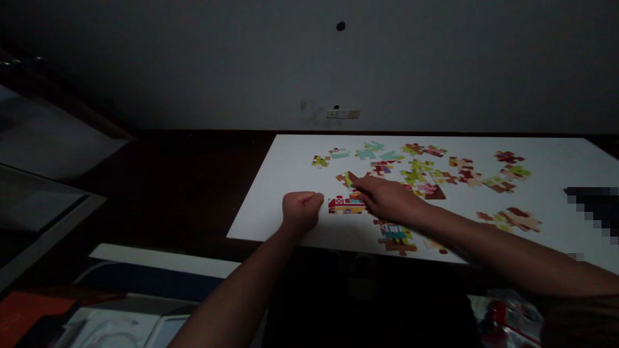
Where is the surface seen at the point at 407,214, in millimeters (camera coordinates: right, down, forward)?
(172, 95, 297)

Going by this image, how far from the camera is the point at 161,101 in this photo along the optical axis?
4.749 feet

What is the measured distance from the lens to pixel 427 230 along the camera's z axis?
0.288 m

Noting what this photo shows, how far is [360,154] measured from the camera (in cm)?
49.9

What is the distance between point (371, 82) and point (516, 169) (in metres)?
1.078

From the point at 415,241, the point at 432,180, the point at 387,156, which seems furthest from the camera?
the point at 387,156

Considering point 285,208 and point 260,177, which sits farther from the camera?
point 260,177

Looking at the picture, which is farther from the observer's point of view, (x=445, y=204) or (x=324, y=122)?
(x=324, y=122)

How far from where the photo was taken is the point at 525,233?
0.322 metres

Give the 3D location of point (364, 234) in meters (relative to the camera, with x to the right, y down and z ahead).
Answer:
(0.109, 0.161, 0.338)

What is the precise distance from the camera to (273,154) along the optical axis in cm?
52.1

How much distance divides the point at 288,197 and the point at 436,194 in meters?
0.338

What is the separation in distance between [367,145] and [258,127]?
112.7cm

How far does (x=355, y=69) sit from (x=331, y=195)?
4.146 feet

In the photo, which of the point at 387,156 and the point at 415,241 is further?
the point at 387,156

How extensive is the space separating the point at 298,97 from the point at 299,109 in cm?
9.9

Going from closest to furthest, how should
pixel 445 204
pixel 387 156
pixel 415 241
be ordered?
pixel 415 241, pixel 445 204, pixel 387 156

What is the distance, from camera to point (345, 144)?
534 mm

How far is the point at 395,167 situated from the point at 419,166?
0.063m

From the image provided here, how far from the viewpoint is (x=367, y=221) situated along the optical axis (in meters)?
0.356

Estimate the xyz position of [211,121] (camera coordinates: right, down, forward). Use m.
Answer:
(-0.824, -0.578, 1.425)

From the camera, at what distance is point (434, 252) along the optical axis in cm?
30.8

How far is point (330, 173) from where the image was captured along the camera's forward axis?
45.3cm
